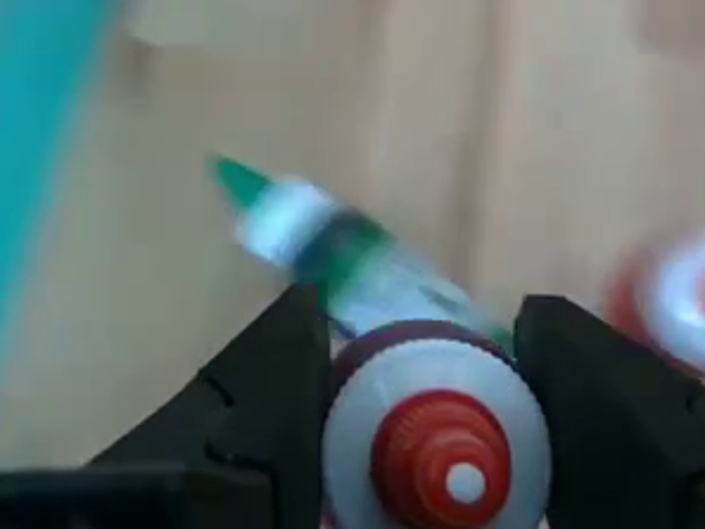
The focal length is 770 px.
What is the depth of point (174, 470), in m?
0.04
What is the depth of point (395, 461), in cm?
8.1
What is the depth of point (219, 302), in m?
0.25
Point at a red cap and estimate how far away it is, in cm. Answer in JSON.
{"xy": [442, 442], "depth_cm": 7.9}
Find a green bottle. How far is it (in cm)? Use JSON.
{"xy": [312, 236], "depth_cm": 22.4}
